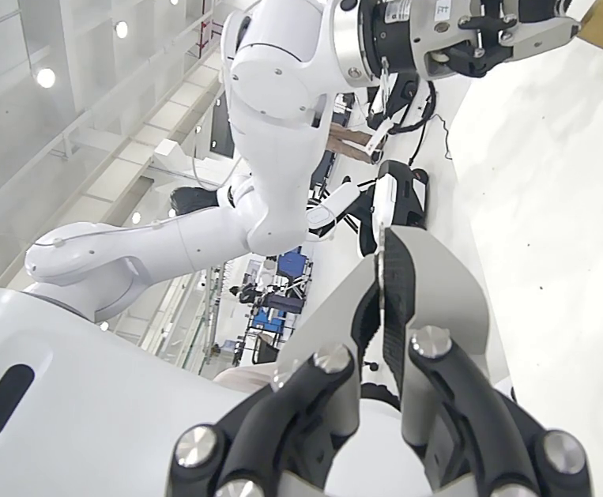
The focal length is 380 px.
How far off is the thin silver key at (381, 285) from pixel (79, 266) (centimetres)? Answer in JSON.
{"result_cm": 53.2}
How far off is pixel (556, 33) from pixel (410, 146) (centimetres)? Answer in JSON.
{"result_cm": 324.3}
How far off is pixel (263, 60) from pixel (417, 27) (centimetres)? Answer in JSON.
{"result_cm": 14.0}
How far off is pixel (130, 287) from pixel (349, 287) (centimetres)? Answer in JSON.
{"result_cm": 56.1}
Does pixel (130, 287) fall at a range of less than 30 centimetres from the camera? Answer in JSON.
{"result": false}
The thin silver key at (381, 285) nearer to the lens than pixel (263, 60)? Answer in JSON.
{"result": true}
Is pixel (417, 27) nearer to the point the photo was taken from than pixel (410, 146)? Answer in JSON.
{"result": true}
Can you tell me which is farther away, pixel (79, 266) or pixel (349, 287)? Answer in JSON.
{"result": "pixel (79, 266)"}
